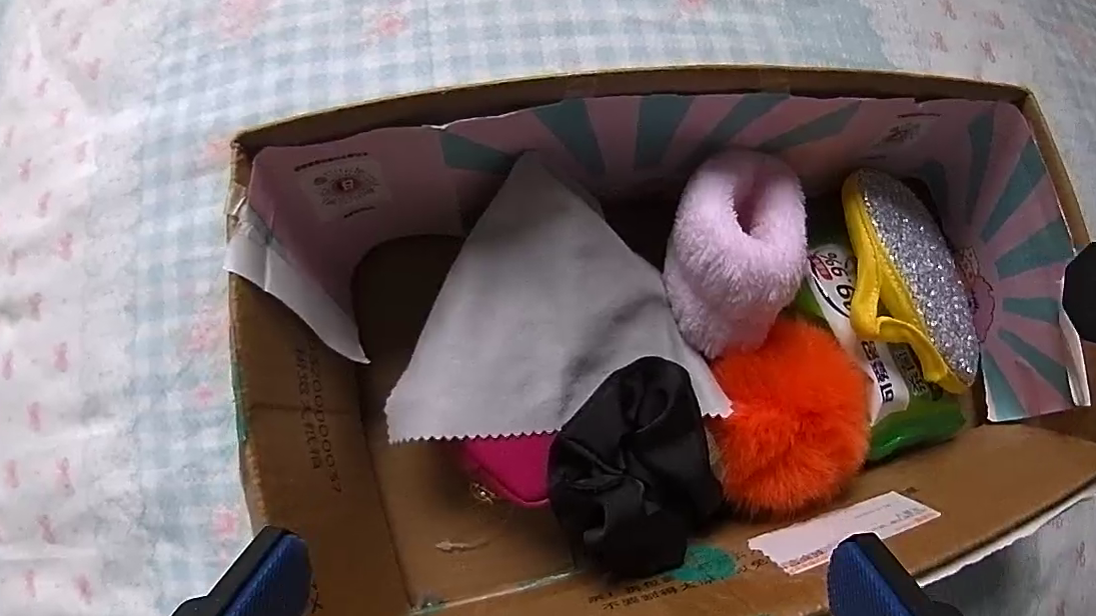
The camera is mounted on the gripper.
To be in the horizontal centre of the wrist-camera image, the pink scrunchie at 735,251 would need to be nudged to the left.
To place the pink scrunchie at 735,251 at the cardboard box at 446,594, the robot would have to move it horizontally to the left in the image.
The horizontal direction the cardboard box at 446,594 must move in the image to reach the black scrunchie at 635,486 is right.
